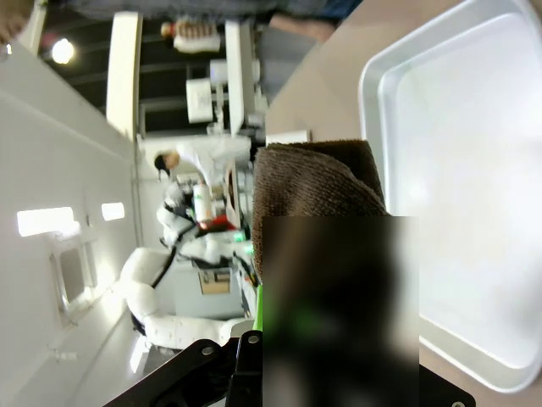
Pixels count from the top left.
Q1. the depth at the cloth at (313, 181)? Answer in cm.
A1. 13.5 centimeters

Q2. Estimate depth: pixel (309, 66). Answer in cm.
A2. 66.0 centimeters

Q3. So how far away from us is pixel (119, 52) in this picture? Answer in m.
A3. 5.362 meters

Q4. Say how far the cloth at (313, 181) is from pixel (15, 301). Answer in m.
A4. 2.498 meters

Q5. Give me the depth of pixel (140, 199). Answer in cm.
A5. 584.8 centimeters

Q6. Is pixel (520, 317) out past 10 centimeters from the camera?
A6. yes

